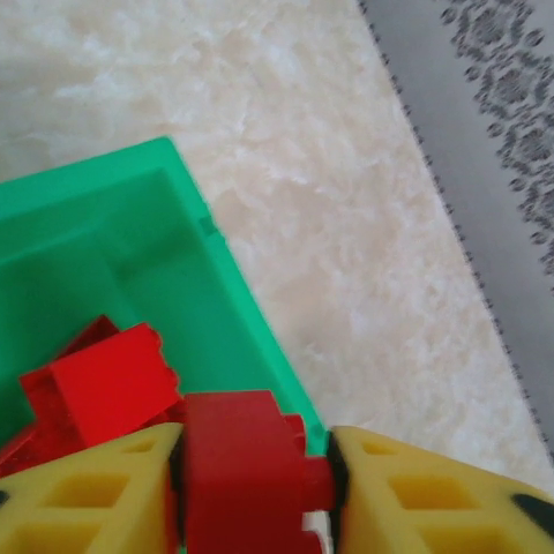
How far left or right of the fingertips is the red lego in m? Left: 0.003 m.
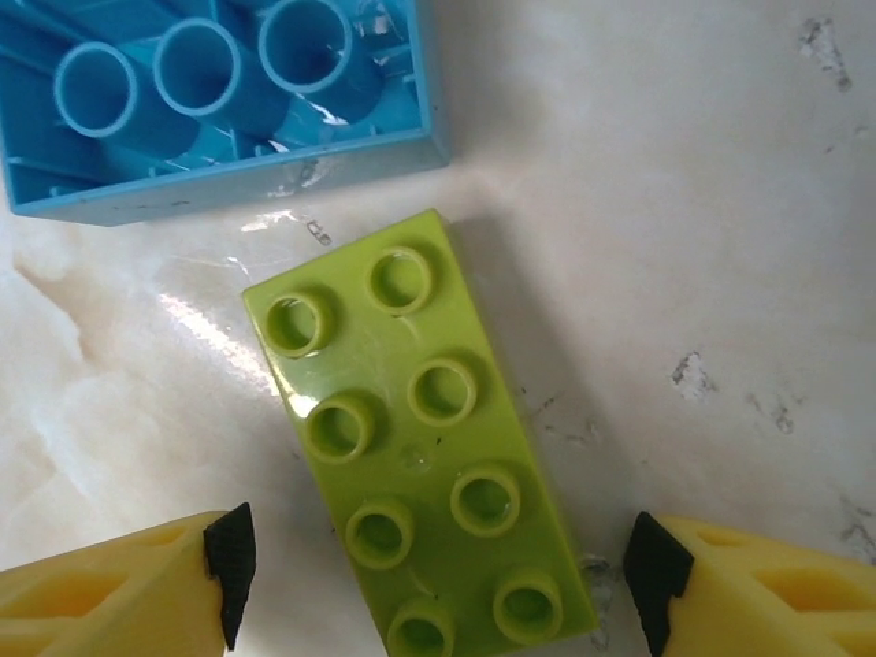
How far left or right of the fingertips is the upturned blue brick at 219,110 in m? Left: 0.032 m.
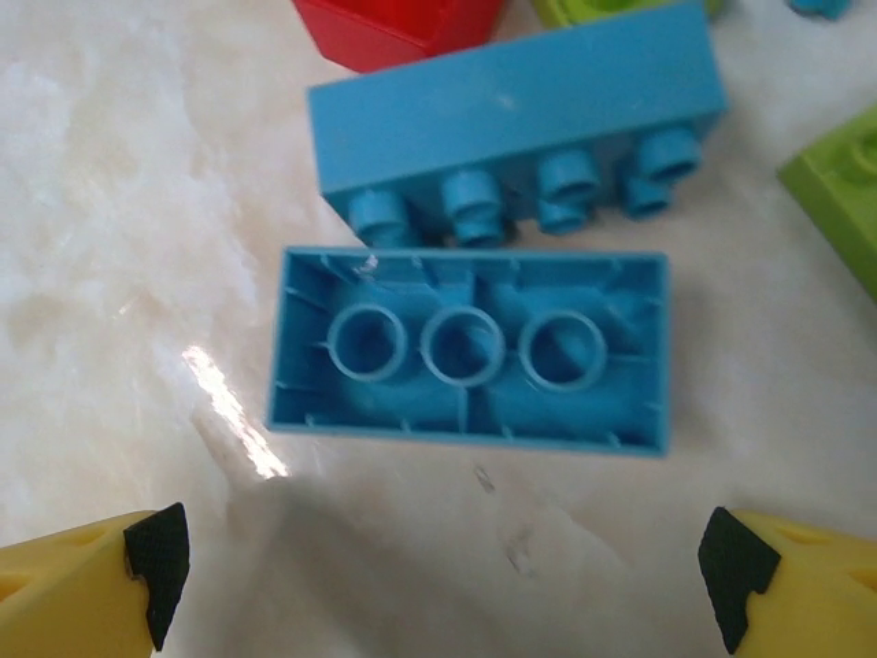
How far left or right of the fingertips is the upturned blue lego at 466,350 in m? Right: 0.005 m.
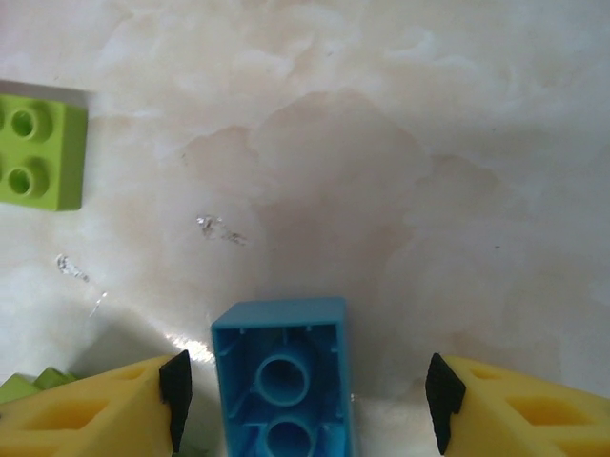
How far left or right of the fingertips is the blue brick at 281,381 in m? Left: 0.007 m.
